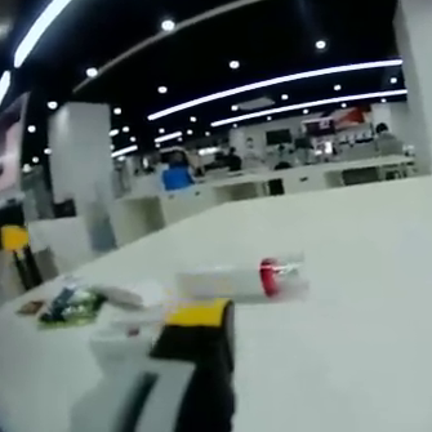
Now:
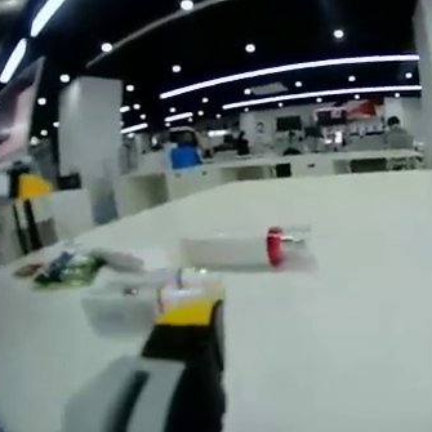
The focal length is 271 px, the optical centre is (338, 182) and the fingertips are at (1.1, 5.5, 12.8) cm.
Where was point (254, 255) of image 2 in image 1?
[250, 287]
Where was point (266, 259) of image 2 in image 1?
[261, 290]
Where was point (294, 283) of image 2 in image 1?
[290, 310]
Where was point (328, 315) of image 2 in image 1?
[323, 343]
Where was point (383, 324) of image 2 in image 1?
[377, 349]
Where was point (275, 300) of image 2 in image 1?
[273, 331]
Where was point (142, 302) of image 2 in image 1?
[144, 342]
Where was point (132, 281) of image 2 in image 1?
[133, 320]
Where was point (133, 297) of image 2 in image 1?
[136, 338]
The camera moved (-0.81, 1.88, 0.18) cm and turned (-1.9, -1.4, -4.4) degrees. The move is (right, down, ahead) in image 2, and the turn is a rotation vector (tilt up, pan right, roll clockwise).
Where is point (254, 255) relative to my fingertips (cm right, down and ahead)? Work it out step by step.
In image 1: (250, 287)
Lens distortion: too large to triangulate
Depth by eye ≈ 27.7 cm
Right of the camera ≈ -9.1 cm
Down from the camera ≈ 8.0 cm
From the fingertips = (right, down, depth) − fingertips = (-9.1, 8.0, 27.7) − (1.1, 5.5, 12.8) = (-10.2, 2.5, 14.9) cm
Is that point where the fingertips would close? no
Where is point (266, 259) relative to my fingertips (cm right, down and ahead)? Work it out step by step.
In image 1: (261, 290)
Lens distortion: too large to triangulate
Depth by eye ≈ 27.7 cm
Right of the camera ≈ -7.8 cm
Down from the camera ≈ 8.3 cm
From the fingertips = (right, down, depth) − fingertips = (-7.8, 8.3, 27.7) − (1.1, 5.5, 12.8) = (-8.9, 2.8, 14.9) cm
Is that point where the fingertips would close? no
